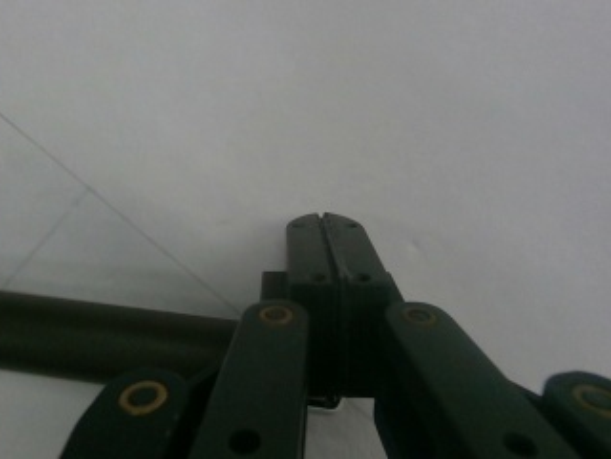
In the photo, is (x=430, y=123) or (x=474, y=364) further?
(x=430, y=123)

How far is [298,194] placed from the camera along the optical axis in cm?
11.5

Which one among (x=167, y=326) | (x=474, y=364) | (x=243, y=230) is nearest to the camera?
(x=474, y=364)

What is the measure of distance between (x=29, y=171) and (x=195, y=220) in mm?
49

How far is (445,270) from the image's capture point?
0.376ft

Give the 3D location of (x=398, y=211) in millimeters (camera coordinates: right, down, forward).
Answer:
(25, -5, 116)

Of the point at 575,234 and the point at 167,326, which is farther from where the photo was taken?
the point at 575,234

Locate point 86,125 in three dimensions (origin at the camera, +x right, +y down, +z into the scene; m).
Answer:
(-0.062, -0.030, 0.114)

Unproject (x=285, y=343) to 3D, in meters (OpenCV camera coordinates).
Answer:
(-0.003, 0.018, 0.065)

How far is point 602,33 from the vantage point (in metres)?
0.125

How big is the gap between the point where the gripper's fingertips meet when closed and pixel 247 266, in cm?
1.9

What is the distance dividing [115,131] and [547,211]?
12.3 centimetres

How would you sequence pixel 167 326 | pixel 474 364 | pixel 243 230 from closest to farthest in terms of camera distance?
pixel 474 364
pixel 167 326
pixel 243 230

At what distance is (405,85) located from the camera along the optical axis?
0.393ft

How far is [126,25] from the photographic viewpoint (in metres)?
0.118

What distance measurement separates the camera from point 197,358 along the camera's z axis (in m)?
0.084

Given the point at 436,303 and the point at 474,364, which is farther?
the point at 436,303

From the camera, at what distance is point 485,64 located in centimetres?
12.2

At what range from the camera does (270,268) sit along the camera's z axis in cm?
11.2

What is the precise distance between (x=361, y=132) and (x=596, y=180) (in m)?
0.067

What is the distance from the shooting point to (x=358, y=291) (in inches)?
3.02

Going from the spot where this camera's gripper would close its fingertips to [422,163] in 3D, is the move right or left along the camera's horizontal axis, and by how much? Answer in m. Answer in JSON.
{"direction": "right", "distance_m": 0.030}

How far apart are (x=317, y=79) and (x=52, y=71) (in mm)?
77

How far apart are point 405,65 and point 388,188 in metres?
0.036

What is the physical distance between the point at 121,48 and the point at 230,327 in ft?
0.286

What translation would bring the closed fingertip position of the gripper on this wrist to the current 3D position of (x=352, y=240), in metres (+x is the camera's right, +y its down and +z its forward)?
(0.007, -0.006, -0.023)

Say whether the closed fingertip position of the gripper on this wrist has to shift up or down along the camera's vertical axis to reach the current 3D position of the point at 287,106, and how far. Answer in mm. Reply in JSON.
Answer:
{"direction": "up", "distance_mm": 43}
